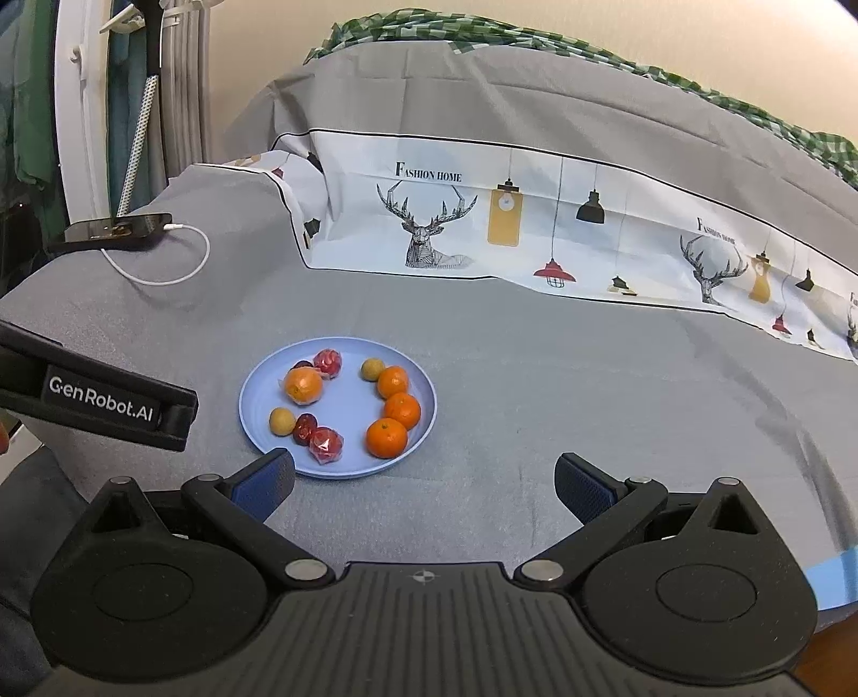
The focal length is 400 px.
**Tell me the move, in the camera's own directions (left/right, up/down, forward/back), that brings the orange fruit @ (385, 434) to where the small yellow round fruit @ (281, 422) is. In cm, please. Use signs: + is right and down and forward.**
[-10.2, -0.8, +0.7]

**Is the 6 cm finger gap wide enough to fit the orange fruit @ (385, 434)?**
Yes

